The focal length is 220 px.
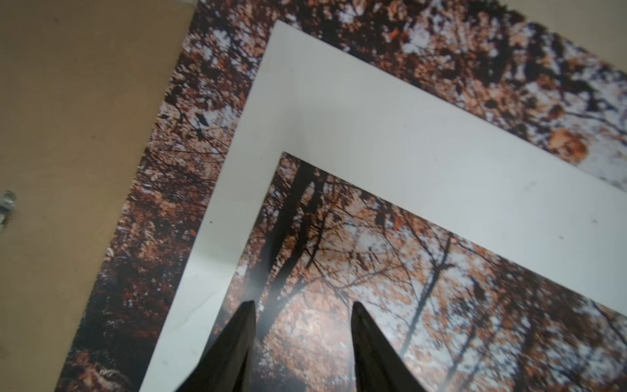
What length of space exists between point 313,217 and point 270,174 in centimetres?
3.0

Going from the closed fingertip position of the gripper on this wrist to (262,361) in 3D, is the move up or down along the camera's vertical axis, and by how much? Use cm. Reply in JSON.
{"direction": "down", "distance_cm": 3.9}

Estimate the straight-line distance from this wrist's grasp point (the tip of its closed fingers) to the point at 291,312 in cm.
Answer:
2.7

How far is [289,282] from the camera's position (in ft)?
0.382

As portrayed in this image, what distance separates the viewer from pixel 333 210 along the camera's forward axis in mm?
111

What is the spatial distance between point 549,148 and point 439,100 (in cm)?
5.8

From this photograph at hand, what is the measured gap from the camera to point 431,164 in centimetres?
10.6

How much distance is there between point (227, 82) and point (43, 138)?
10.0 cm

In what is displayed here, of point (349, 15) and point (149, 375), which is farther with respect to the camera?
point (149, 375)

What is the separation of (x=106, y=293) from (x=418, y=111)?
0.605ft

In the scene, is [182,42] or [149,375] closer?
[182,42]

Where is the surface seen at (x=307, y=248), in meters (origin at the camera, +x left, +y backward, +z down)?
(-0.002, -0.114, 0.028)

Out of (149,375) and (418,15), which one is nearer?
(418,15)

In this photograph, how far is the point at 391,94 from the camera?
0.334ft

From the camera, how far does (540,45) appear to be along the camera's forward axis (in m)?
0.099

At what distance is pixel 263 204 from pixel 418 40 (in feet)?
0.335

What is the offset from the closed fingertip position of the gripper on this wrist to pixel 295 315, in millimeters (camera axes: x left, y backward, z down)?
(4, -25, 13)

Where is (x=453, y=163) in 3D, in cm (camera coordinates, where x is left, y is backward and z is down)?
(-7.2, -10.5, -1.2)

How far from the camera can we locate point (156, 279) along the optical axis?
11.8cm

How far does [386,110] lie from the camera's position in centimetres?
10.3

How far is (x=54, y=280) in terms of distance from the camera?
0.398 ft

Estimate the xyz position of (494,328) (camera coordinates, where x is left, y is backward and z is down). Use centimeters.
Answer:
(-10.1, -11.6, 6.9)

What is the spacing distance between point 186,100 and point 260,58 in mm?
40

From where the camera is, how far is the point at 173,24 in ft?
0.335

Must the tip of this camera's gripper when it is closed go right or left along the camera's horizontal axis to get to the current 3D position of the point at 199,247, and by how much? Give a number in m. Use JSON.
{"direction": "left", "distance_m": 0.054}
